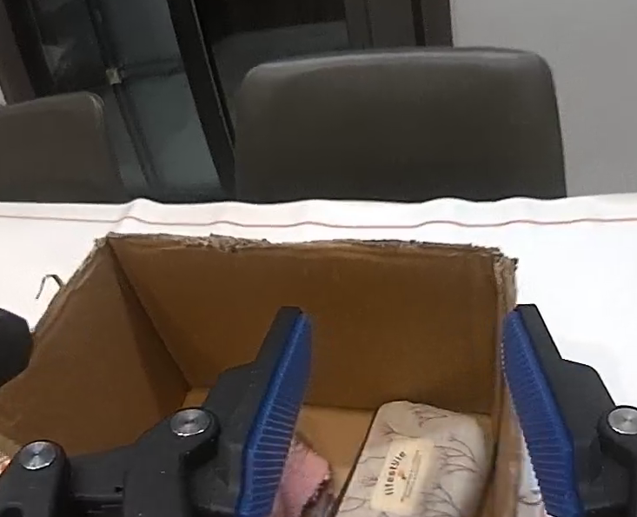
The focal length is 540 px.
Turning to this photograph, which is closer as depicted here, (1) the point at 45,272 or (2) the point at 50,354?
(2) the point at 50,354

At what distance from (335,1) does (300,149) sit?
8.992 ft

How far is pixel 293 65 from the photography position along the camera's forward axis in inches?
22.59

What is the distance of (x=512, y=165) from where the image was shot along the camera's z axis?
52.4cm

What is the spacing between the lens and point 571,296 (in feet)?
1.253

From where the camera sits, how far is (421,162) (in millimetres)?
554

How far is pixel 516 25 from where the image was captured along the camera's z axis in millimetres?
1092

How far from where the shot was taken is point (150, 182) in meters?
1.878

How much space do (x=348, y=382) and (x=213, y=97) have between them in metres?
1.373

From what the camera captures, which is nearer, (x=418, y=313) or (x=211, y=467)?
(x=211, y=467)

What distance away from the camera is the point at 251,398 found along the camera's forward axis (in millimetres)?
89

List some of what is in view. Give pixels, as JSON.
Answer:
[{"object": "cardboard box", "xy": [310, 302]}]

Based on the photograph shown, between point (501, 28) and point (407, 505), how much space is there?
1140 mm

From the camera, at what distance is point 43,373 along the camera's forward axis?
0.249m

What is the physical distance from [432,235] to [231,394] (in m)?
0.398

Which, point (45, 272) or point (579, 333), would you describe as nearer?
point (579, 333)

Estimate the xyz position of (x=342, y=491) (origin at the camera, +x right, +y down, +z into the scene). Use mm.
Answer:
(10, 137, 295)

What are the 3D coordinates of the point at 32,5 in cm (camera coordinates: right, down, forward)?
(-102.2, -80.3, 150.4)
